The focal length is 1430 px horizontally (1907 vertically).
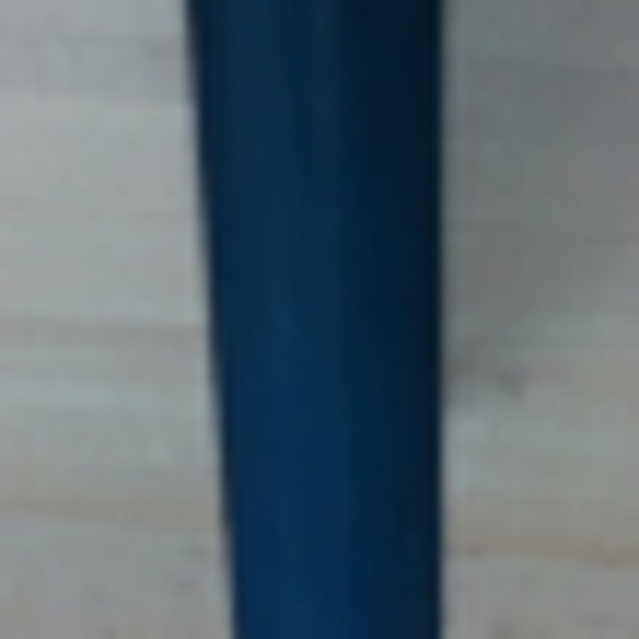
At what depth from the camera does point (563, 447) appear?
292mm

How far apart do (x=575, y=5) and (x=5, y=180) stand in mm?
107

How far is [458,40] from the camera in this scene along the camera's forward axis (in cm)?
25.6

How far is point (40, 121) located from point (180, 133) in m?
0.026

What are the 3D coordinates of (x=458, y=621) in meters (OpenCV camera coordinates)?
(0.030, 0.049, 0.311)

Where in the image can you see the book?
[319,319]

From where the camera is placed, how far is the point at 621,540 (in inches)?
11.90

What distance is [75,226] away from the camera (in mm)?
272

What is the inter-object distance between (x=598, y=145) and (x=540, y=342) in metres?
0.033

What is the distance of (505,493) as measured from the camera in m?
0.297

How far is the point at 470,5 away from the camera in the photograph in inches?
9.97

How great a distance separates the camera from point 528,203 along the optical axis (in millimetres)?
269

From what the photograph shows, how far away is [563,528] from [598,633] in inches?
0.93

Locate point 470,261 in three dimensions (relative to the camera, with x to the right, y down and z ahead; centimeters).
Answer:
(2.9, -0.8, 27.4)

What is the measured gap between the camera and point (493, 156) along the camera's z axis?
0.265 m
